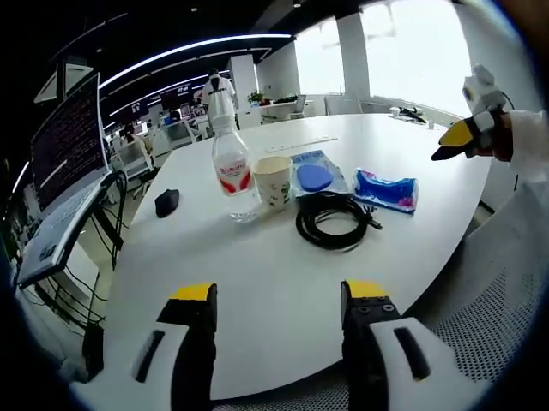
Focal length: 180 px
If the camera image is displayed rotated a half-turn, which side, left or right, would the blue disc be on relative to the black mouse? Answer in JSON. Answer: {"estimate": "left"}
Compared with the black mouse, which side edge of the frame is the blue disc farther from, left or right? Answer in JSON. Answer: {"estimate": "left"}
